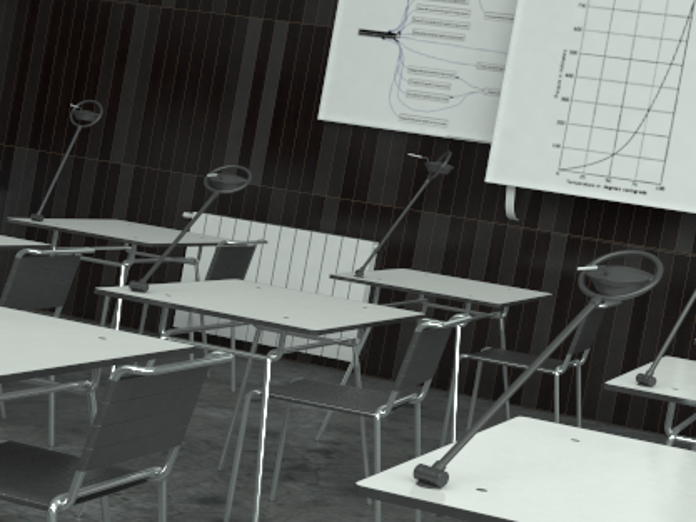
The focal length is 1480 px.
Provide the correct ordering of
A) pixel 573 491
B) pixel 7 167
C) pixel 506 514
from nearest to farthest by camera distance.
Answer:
pixel 506 514 → pixel 573 491 → pixel 7 167

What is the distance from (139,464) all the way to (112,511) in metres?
0.63

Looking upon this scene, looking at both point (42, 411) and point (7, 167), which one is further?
point (7, 167)

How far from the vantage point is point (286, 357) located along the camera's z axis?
7813 mm

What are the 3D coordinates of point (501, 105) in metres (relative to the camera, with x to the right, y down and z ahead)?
(0.74, -0.75, 7.11)

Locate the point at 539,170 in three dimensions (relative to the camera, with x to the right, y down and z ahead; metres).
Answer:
(0.92, -0.43, 7.04)

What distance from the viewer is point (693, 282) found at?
22.9 feet

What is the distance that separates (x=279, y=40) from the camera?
7.81 m

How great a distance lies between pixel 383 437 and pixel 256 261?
1950 millimetres

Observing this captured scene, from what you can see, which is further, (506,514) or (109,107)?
(109,107)

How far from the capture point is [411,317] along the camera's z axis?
4683 mm

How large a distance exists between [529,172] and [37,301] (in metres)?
2.92

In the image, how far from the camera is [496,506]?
2.23 metres

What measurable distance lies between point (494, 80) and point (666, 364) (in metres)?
3.21

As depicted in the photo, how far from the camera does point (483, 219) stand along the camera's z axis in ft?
24.2

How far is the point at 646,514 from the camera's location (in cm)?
231

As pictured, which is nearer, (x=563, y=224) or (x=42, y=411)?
(x=42, y=411)

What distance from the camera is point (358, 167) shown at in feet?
25.1

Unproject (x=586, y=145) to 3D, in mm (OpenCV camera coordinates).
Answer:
(1131, -546, 6949)

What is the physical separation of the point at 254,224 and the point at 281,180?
0.88 feet

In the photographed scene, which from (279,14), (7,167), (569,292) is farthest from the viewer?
(7,167)

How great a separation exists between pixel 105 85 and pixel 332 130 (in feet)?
4.54

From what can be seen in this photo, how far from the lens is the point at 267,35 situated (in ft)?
25.7
